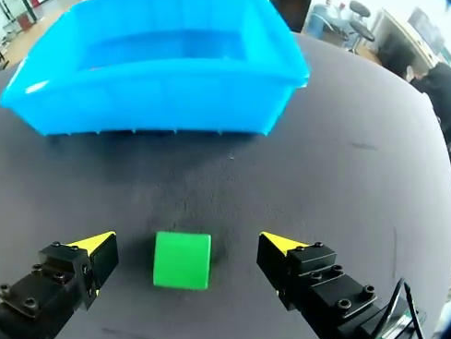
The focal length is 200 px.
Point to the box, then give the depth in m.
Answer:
[159, 91], 0.100 m

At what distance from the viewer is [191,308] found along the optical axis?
10.6 centimetres

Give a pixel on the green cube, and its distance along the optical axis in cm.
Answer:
(184,260), 9.3 cm

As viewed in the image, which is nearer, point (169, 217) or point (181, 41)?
point (169, 217)

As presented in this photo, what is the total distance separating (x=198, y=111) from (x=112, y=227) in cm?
10.2

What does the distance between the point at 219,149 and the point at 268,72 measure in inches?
2.84

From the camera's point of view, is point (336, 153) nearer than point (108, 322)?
No

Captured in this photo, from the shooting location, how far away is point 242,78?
0.095 meters

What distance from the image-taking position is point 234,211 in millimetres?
132

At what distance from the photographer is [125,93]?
9.7 cm

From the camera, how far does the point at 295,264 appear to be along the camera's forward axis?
7.3 cm

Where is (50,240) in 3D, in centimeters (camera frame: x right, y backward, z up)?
(-14.1, -10.4, -6.1)

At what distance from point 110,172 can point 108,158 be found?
0.52 inches

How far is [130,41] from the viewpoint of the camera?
0.181 m

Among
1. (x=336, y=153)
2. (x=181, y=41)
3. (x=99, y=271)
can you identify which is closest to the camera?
(x=99, y=271)

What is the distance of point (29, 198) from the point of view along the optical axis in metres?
0.109

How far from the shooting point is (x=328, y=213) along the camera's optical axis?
13.9cm

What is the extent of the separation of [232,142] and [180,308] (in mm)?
127

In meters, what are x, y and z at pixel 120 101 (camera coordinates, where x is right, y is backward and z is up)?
(-0.065, -0.105, 0.043)
